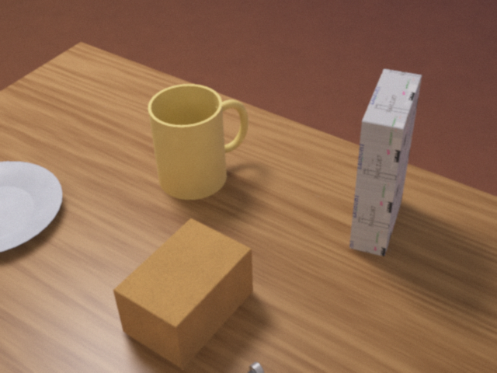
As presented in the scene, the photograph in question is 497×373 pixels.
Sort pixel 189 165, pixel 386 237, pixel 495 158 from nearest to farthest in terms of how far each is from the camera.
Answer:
pixel 386 237, pixel 189 165, pixel 495 158

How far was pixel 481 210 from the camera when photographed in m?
0.790

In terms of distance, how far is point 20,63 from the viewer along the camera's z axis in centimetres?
243.4

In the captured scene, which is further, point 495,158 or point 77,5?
point 77,5

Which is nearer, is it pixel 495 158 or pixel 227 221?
pixel 227 221

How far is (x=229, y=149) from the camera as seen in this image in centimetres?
84.4

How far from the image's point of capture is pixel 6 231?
2.561ft

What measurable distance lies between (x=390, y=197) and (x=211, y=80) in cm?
169.4

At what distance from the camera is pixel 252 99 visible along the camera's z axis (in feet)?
7.323

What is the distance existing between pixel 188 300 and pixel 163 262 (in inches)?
2.10

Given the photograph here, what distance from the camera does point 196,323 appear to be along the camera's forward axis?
24.91 inches

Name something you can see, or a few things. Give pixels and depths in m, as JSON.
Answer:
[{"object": "mug", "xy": [192, 145], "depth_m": 0.765}]

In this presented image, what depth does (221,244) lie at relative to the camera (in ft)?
2.213

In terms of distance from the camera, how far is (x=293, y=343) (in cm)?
66.3

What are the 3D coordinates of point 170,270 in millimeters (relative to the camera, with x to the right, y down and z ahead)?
(-73, 78, 652)

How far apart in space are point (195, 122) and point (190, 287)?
26.6cm

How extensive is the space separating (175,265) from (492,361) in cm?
30.7

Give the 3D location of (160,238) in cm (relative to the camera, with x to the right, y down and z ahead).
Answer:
(-9.8, 5.8, 77.1)
